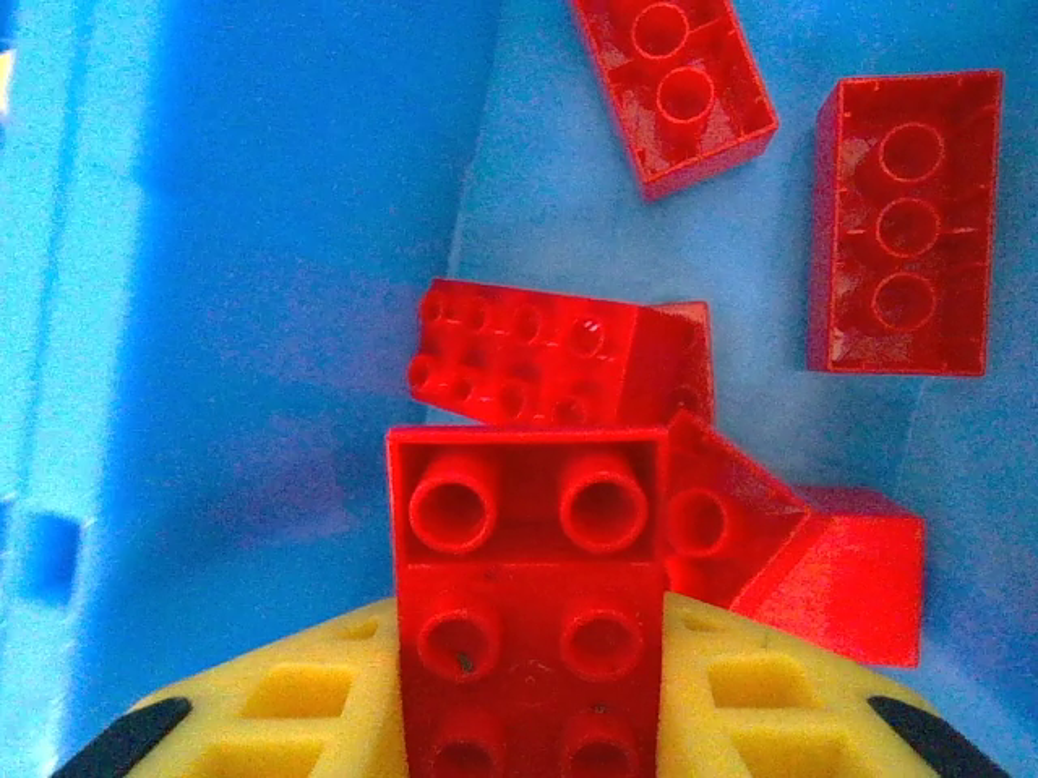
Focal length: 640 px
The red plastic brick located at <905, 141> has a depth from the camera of 0.140 meters.
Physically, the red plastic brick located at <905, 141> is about 0.064 meters in length.
